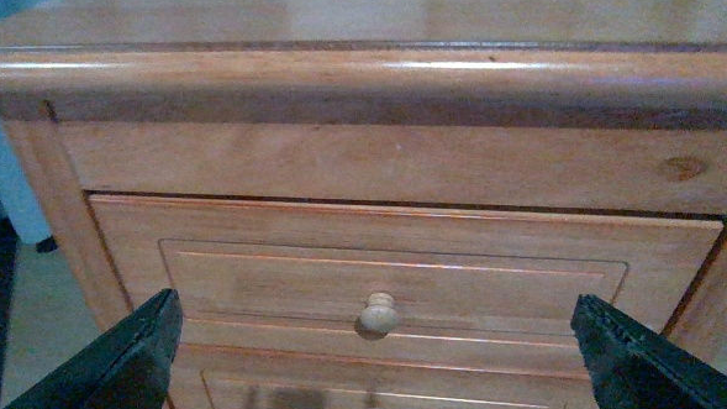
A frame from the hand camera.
<question>Is the round drawer knob at (379, 318) right of the gripper or left of it?</question>
<answer>right</answer>
<question>Find how much the round drawer knob at (379, 318) is above or below the end effector axis, per the wrist camera. (in millimetres)</question>
<answer>down by 165</answer>
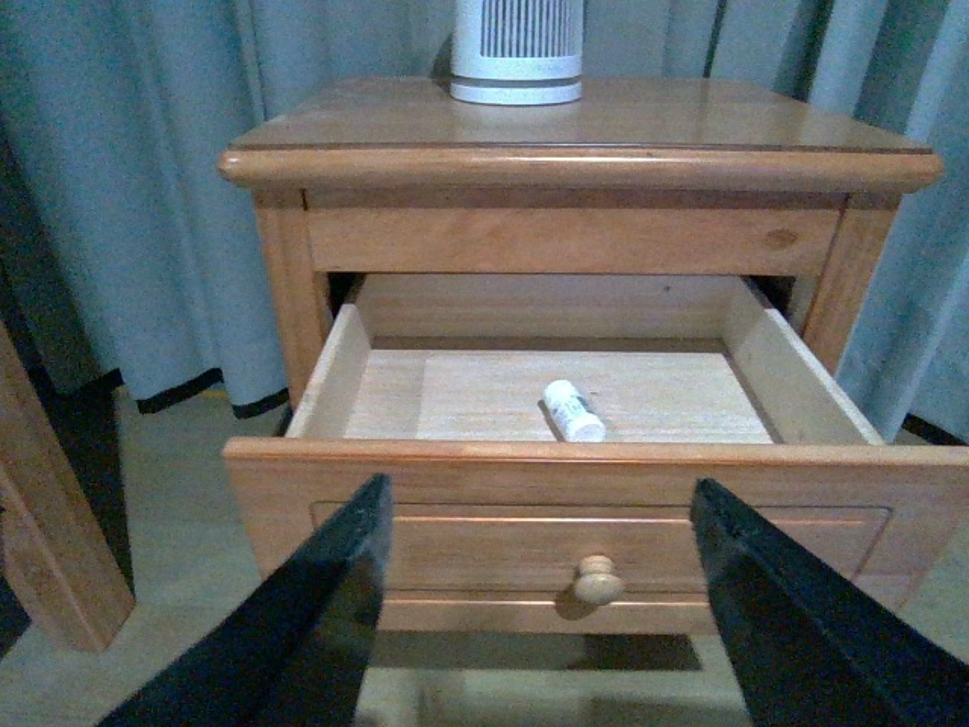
<question>Is the round drawer knob right of the gripper or left of it?</question>
<answer>right</answer>
<question>Find how much the round drawer knob is above or below the end effector axis, per the wrist camera. (in millimetres)</question>
<answer>down by 185</answer>
